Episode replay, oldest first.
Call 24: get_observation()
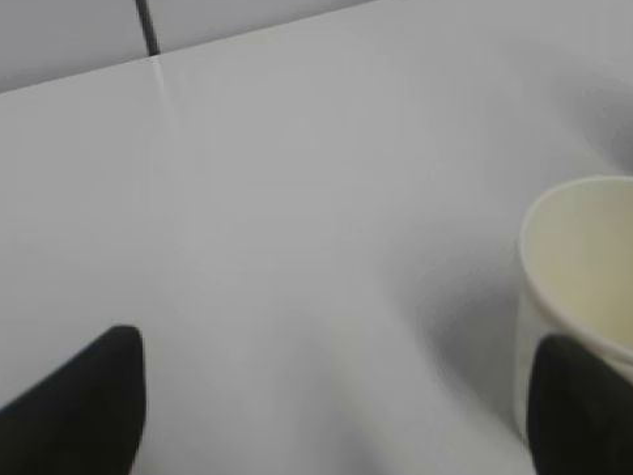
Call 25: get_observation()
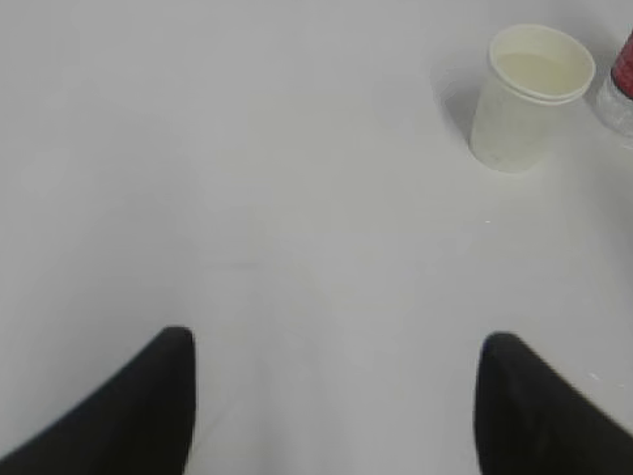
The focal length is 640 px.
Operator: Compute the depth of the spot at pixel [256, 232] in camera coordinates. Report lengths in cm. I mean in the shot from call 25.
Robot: 41.5 centimetres.
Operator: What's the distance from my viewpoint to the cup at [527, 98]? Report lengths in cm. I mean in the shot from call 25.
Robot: Maybe 39.1 centimetres.
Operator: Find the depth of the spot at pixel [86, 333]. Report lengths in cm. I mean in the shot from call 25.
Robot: Maybe 36.9 centimetres.
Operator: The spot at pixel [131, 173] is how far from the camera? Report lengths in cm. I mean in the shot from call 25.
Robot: It's roughly 43.8 centimetres from the lens.
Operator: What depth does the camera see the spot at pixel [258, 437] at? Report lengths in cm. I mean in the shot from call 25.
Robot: Roughly 33.9 centimetres.
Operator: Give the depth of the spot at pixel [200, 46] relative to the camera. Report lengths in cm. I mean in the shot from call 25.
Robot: That's 52.2 centimetres.
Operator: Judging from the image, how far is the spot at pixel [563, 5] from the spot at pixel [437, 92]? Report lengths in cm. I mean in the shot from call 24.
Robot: That's roughly 15.6 centimetres.
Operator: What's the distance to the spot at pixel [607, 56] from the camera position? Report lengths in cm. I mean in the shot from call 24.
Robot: Looks like 42.1 centimetres.
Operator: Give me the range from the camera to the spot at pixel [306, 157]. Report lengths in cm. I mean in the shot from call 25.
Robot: Looks like 45.6 centimetres.
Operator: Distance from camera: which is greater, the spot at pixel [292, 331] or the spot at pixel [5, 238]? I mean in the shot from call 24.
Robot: The farther one is the spot at pixel [5, 238].
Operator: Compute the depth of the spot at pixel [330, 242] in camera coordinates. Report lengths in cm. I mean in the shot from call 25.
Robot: Somewhere near 41.3 centimetres.
